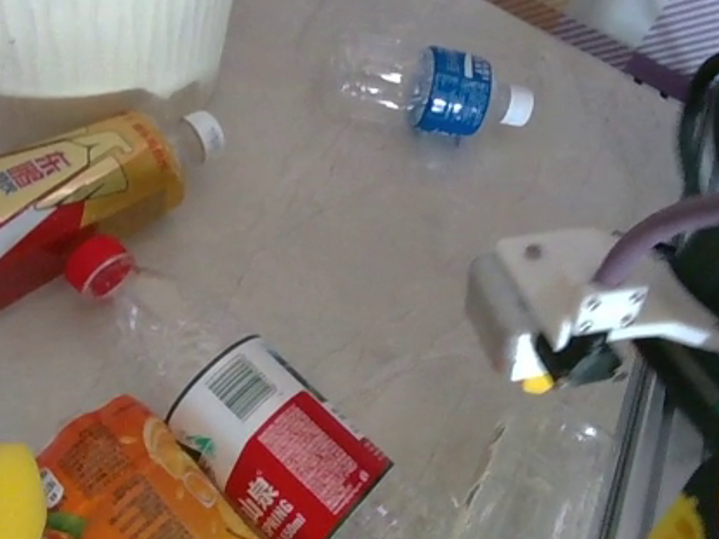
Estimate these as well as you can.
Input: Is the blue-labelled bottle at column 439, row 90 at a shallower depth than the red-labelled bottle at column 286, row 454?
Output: nope
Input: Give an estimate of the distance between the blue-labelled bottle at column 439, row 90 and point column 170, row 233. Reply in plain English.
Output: Straight-line distance, the blue-labelled bottle at column 439, row 90 to point column 170, row 233: 0.214 m.
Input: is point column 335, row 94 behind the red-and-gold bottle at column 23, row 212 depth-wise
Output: yep
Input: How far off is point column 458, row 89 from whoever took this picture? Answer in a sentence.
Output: The z-distance from the camera to point column 458, row 89 is 0.485 m.
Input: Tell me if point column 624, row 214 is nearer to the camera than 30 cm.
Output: nope
